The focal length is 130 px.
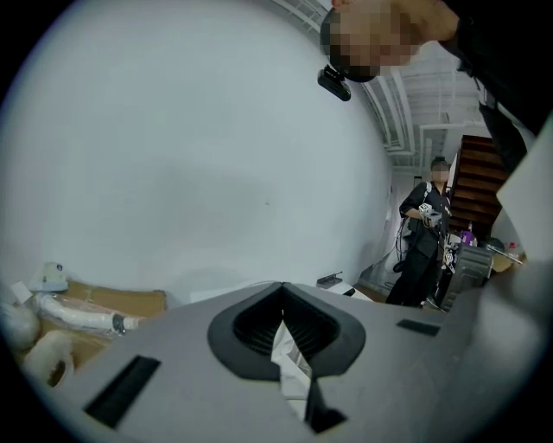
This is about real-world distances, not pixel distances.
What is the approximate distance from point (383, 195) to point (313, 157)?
2.005m

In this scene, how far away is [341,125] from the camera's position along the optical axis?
84.9cm

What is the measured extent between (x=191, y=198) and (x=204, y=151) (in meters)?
0.169

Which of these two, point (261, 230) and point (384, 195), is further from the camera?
point (384, 195)

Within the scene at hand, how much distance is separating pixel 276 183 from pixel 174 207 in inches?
16.65

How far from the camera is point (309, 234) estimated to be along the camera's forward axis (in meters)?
0.794

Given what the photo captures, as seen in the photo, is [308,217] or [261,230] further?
[308,217]

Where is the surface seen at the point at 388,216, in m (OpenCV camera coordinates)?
(2.430, -0.065, 2.393)

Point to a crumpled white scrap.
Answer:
(289, 367)

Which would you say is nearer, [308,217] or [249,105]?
[249,105]

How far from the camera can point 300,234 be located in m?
0.741

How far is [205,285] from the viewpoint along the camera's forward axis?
0.465 metres

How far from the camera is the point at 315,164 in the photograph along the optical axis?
727mm

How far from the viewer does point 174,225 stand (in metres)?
0.372

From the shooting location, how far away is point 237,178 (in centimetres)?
47.9

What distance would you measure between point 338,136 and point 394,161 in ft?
9.121

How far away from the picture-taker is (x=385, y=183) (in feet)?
6.359

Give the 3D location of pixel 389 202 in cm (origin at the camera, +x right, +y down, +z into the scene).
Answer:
(240.2, -38.3, 232.6)
